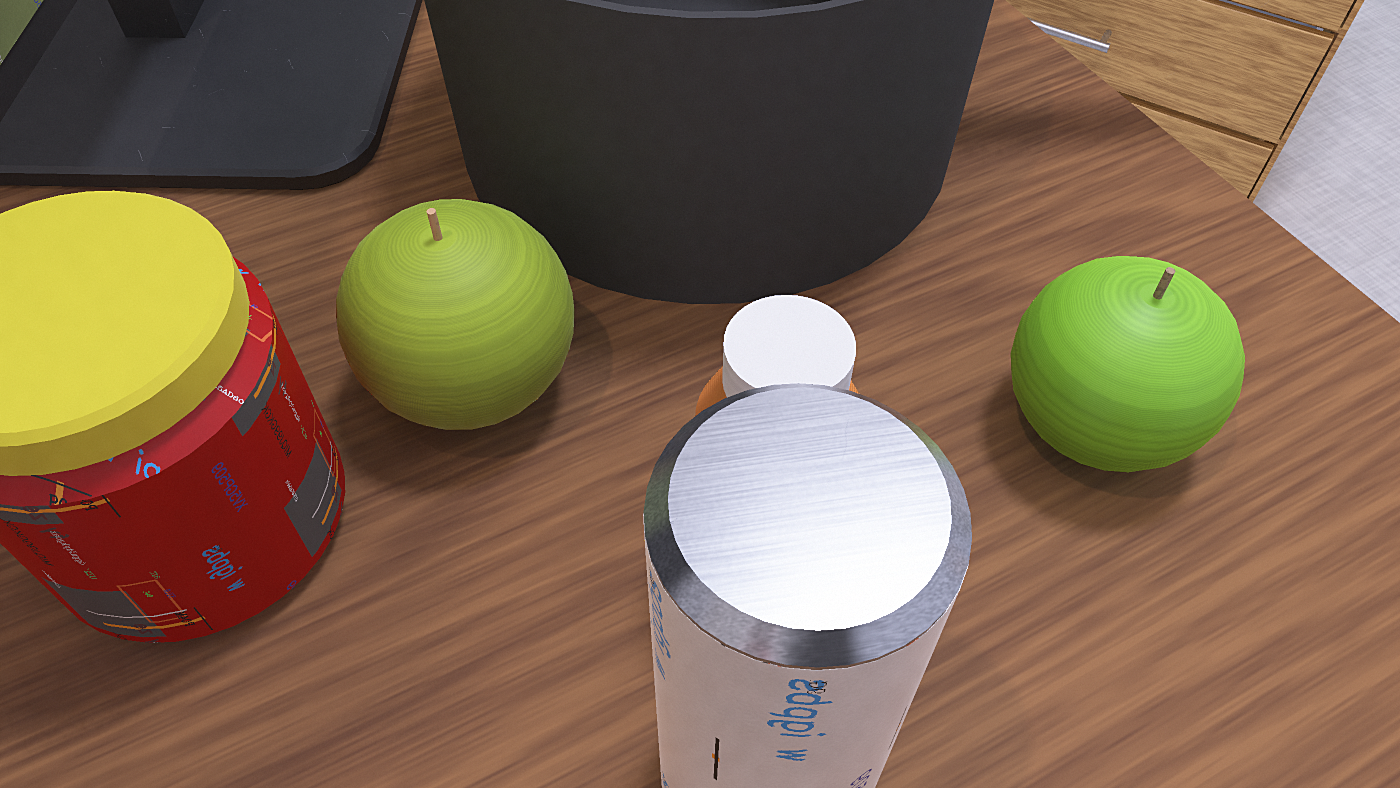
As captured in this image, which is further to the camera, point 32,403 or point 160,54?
point 160,54

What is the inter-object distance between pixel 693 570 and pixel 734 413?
0.100 feet

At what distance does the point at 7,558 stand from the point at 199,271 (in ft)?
0.428

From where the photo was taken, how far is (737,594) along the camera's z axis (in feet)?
0.531

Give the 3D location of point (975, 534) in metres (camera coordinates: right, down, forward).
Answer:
(0.082, 0.042, 0.322)

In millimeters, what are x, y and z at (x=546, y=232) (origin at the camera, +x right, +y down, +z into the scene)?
(-53, -56, 373)

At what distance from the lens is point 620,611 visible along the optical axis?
306 mm

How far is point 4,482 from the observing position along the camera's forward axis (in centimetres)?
23.6

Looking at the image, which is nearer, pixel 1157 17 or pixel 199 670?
pixel 199 670

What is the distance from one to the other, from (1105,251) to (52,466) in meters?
0.336

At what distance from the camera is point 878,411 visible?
183mm

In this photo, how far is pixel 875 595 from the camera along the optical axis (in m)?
0.162

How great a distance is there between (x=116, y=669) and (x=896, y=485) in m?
0.234

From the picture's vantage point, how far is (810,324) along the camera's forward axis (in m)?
0.248

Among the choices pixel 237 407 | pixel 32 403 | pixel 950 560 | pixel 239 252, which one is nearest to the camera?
pixel 950 560

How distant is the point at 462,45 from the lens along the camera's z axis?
0.333 meters

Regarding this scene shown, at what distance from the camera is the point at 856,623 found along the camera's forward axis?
0.159m

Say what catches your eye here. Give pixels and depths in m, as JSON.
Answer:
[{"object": "jar", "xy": [152, 421], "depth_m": 0.237}]
